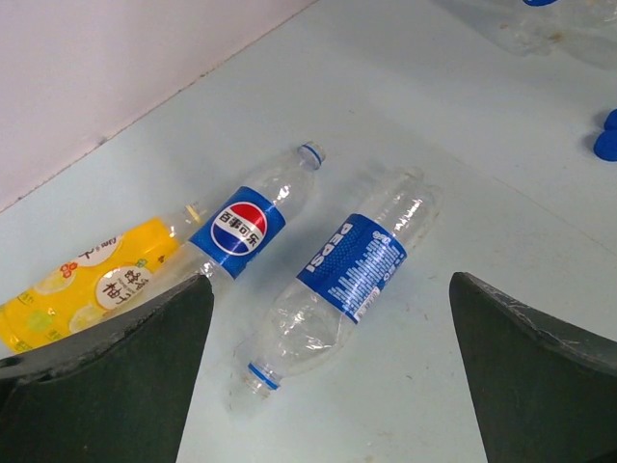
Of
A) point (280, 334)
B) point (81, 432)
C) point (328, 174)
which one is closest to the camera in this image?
point (81, 432)

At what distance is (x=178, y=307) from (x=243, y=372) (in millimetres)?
268

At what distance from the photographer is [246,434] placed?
0.343 meters

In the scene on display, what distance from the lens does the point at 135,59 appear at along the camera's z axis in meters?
0.578

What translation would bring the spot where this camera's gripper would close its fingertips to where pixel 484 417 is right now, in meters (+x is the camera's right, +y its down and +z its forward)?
(0.040, 0.031, -0.043)

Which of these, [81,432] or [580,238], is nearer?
[81,432]

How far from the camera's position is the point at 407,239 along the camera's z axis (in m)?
0.353

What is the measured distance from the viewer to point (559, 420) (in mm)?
70

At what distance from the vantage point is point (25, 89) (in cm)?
53.4

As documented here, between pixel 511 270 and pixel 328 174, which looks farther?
pixel 328 174

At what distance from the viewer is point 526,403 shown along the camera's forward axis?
8.2cm

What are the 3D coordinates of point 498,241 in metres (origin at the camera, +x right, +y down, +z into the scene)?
(0.171, 0.009, 0.362)

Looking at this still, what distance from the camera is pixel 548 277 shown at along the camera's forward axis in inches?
13.15

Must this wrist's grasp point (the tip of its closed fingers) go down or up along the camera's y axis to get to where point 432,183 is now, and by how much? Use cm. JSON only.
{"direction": "up", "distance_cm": 6.6}

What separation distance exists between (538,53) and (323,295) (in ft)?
1.255

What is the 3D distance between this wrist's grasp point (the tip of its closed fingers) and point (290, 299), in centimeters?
19.5

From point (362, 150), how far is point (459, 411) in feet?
0.916

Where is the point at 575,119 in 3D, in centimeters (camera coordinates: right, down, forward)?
(27.1, -11.4, 40.3)

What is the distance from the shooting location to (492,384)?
10.0 centimetres

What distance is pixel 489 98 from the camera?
0.447 m

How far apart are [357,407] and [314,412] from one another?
35mm

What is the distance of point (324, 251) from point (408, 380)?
12.5 centimetres

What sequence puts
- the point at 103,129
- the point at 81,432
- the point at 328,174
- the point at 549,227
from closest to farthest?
the point at 81,432, the point at 549,227, the point at 328,174, the point at 103,129

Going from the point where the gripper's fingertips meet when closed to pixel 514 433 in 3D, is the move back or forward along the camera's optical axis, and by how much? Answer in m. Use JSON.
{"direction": "back", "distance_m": 0.062}

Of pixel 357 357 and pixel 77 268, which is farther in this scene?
pixel 77 268

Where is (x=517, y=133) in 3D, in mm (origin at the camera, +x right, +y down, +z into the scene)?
(215, -101, 413)

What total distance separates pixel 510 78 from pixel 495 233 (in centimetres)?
20.4
